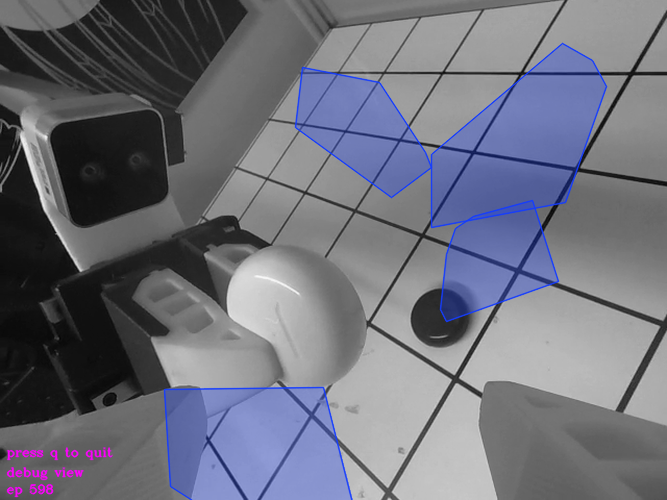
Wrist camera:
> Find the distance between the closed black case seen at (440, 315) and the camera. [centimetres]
The camera is 33.5 cm from the closed black case seen at (440, 315).
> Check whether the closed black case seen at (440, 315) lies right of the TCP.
yep
